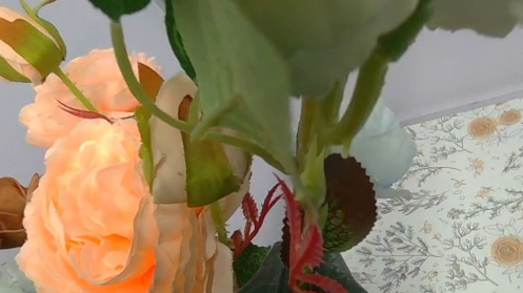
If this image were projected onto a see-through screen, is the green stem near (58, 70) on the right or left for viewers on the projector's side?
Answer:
Left.
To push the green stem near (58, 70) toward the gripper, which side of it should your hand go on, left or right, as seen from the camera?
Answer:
Left.
